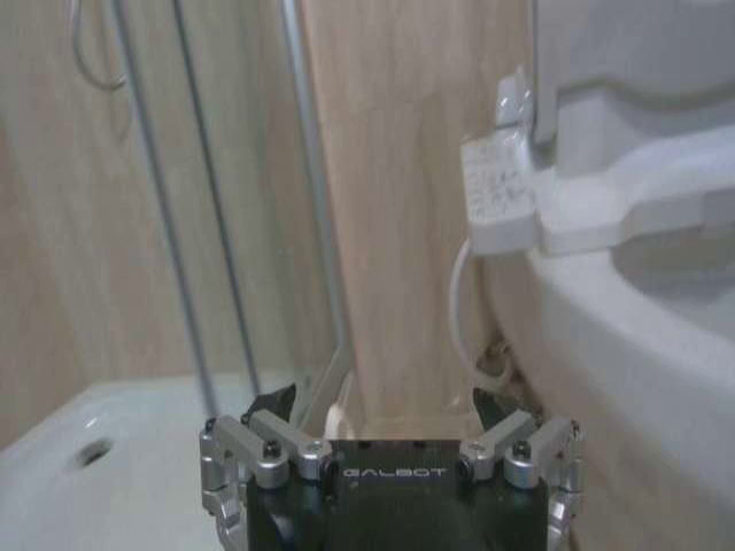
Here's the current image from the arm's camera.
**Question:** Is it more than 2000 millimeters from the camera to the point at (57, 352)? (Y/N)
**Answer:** N

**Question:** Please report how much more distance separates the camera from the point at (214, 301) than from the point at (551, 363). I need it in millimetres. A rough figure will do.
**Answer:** Around 90 millimeters, I think.

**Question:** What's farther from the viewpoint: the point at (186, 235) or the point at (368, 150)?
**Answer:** I think the point at (368, 150).

